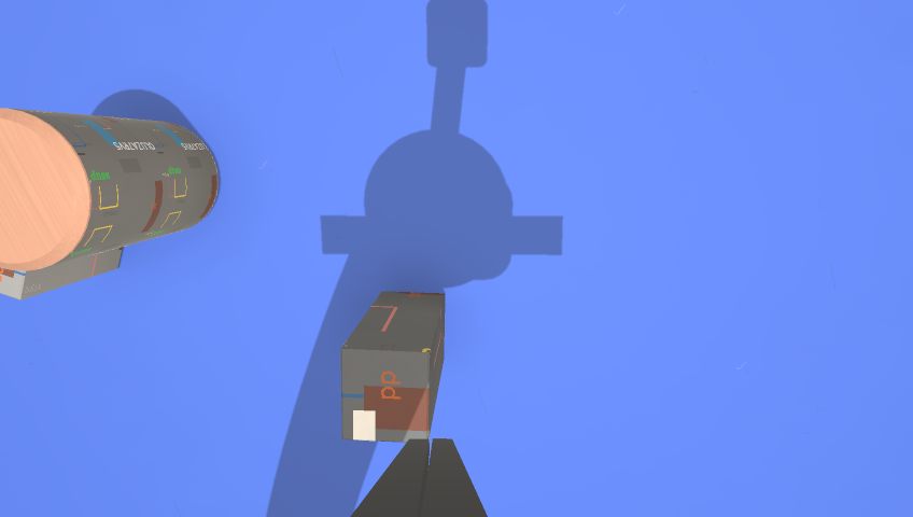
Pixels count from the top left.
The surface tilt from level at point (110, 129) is 90 degrees.
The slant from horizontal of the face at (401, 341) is 90 degrees.
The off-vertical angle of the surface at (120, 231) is 0 degrees.
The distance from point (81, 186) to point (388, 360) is 6 inches.
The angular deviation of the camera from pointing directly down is 11 degrees.
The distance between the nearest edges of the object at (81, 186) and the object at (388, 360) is 4 inches.
